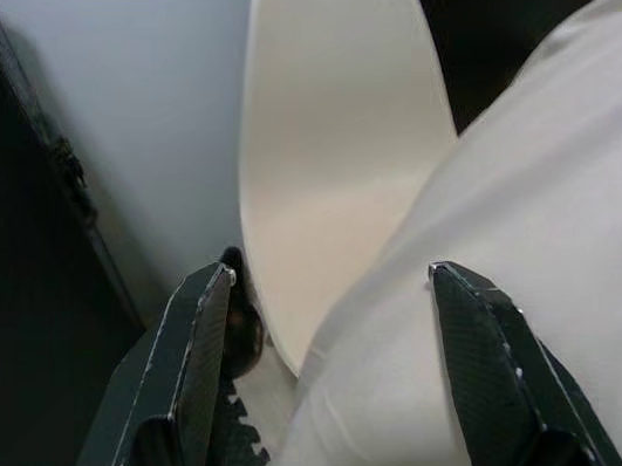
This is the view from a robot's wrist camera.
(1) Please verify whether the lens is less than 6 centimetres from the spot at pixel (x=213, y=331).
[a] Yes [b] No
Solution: b
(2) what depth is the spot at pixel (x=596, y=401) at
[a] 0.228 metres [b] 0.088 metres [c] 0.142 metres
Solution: b
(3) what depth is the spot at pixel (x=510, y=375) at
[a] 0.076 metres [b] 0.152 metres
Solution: a
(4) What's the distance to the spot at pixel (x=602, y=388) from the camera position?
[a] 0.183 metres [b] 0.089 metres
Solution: b
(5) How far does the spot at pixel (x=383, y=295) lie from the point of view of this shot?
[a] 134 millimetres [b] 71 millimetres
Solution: a
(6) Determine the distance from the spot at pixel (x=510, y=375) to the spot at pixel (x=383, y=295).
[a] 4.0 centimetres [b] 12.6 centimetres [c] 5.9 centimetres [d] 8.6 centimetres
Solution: c
